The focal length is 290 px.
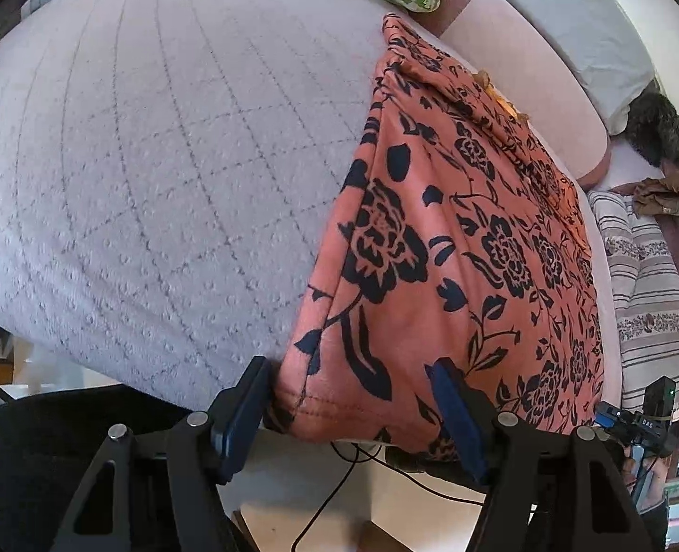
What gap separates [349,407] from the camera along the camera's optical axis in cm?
11.4

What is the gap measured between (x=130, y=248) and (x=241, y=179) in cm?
6.0

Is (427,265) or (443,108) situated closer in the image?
(427,265)

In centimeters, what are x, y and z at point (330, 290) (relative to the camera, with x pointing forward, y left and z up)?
(12.4, 0.4, -0.6)

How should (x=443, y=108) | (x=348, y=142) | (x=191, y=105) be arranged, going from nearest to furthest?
(x=191, y=105)
(x=348, y=142)
(x=443, y=108)

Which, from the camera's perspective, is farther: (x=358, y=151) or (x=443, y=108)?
(x=443, y=108)

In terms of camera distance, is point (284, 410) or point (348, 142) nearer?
point (284, 410)

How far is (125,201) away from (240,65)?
4.72 inches

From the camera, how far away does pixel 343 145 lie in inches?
6.32

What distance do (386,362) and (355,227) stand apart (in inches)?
2.55

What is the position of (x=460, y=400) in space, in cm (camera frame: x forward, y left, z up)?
(8.2, -3.9, -4.0)

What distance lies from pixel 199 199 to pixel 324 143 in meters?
0.079

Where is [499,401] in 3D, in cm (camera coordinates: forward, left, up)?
(16.6, -11.1, -8.6)

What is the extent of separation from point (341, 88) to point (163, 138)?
13.1 cm

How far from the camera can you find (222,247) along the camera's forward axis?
115 mm

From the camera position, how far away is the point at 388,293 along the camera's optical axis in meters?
0.137

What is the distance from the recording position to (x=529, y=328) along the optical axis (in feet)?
0.630

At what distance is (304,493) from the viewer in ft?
1.755

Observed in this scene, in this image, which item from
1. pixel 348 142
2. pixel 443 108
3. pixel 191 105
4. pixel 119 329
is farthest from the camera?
pixel 443 108

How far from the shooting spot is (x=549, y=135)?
570 millimetres

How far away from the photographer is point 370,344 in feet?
0.412

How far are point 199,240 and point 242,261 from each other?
0.021 metres

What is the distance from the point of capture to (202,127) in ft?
0.402
